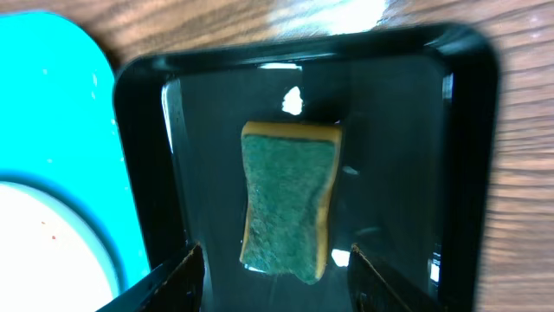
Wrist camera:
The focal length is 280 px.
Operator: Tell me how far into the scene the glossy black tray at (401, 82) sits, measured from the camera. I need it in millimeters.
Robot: about 158mm
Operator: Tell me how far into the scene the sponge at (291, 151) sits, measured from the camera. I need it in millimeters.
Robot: about 151mm
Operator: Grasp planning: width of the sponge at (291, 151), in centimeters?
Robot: about 4.6cm
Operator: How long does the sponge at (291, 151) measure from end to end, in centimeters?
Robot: about 9.0cm
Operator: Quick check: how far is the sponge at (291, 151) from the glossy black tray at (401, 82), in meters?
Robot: about 0.074m
